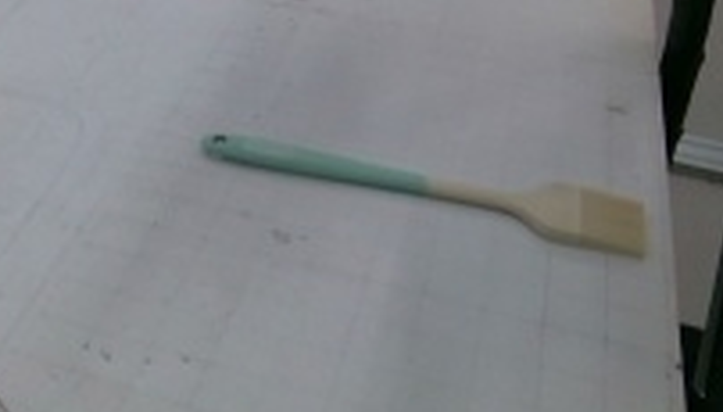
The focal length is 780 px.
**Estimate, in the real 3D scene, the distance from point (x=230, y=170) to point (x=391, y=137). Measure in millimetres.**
About 83mm.

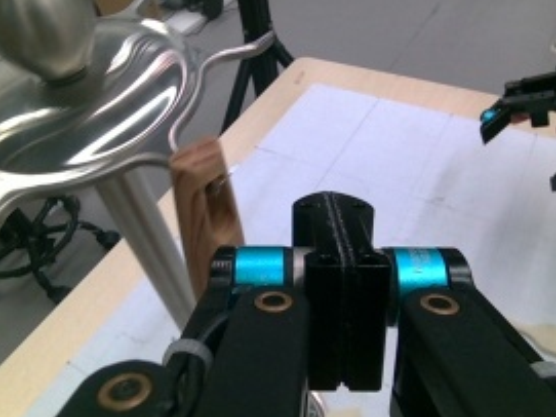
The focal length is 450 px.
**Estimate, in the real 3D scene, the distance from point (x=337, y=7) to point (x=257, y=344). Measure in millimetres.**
About 2494mm.

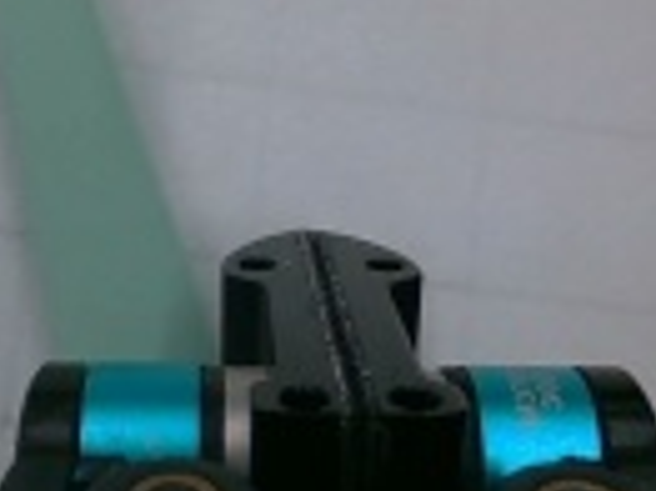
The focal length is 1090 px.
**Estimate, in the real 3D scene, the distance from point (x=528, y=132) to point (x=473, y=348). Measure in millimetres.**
About 25mm.

